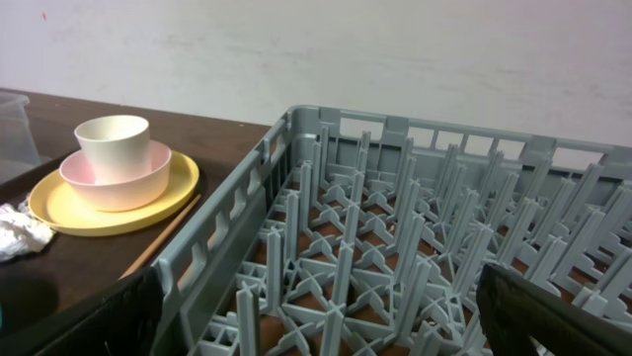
fingertips to the pink bowl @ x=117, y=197 ... 34 centimetres
sideways alignment to the plate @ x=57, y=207 ... 30 centimetres left
the plate forward distance from tips along the approach axis ... 25 centimetres
